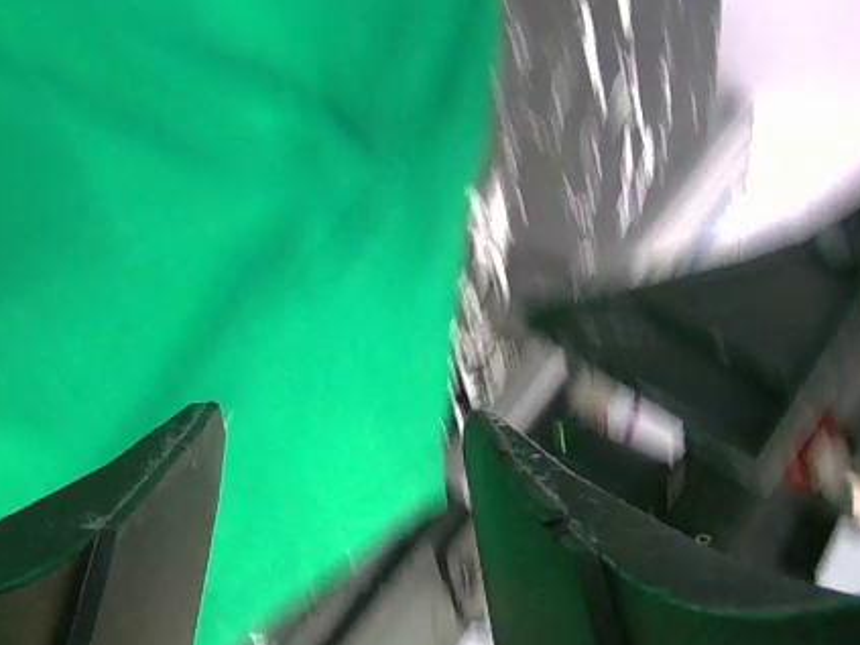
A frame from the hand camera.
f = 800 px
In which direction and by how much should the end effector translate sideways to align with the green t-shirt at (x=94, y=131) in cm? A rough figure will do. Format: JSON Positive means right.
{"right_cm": -6}

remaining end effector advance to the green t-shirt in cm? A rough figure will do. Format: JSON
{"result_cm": 7}

